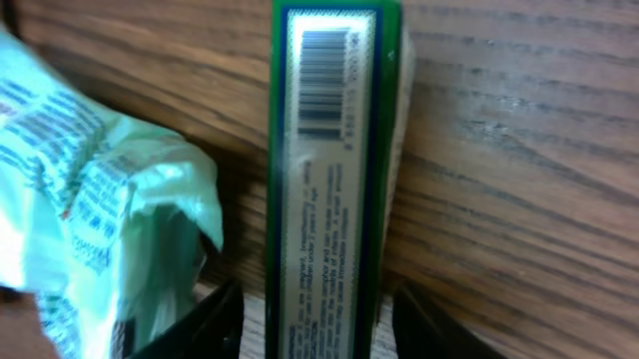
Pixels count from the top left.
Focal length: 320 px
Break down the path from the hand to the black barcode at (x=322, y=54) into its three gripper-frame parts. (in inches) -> 0.1 to the right; 2.6 up; 0.1 back
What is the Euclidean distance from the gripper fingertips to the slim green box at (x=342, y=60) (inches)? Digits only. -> 2.6
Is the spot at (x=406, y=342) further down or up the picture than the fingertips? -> down
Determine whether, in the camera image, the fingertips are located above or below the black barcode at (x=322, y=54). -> below
